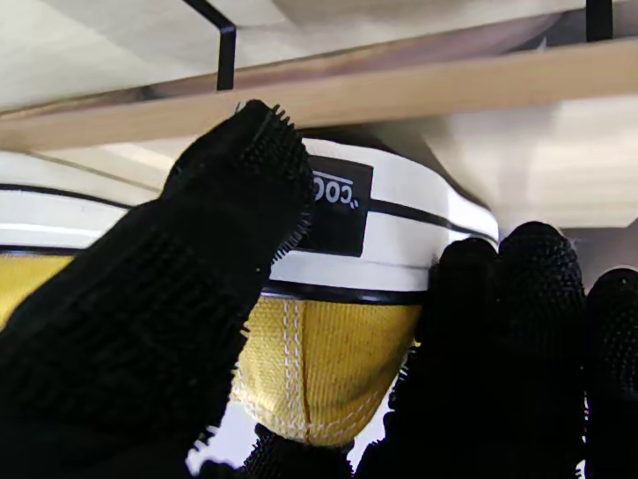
In camera coordinates, the spot at 306,440 has a depth of 11.4 centimetres.
Between the spot at 413,327 and the spot at 10,29, the object deeper in the scene is the spot at 10,29.
Along the camera's viewing axis, the spot at 279,325 is 11.4 centimetres out.
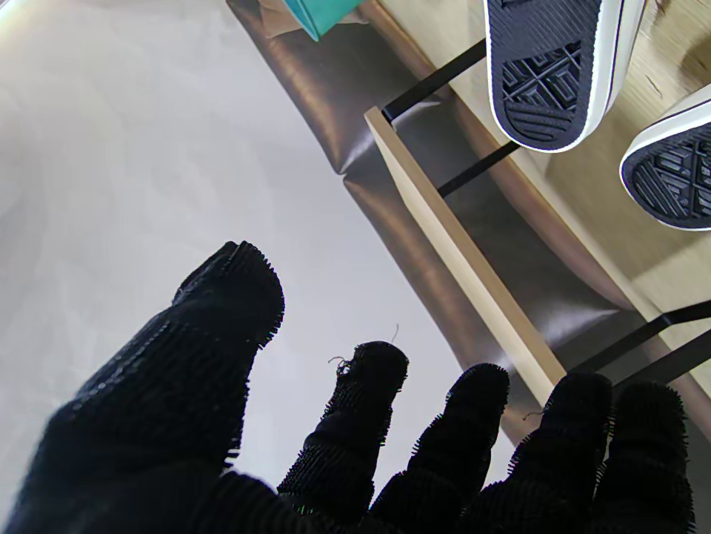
In camera coordinates, the spot at 261,225 has a depth of 64.5 centimetres.
Between the spot at 1,488 and the spot at 277,448, the object deeper in the scene is the spot at 1,488.
Along the camera's viewing axis, the spot at 257,451 is 51.5 centimetres out.
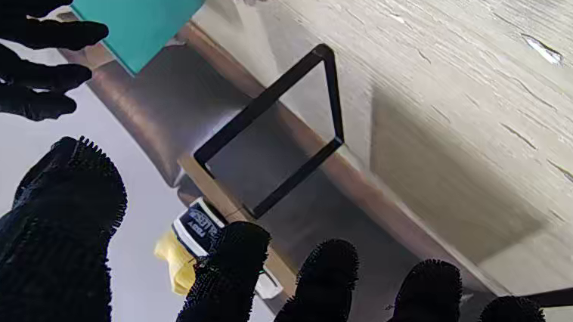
In camera coordinates, the spot at 160,104 has a depth of 70.3 centimetres.
Between the spot at 450,125 and the spot at 135,103, the object deeper in the scene is the spot at 135,103.
Along the camera's viewing axis, the spot at 525,114 is 22.9 centimetres out.
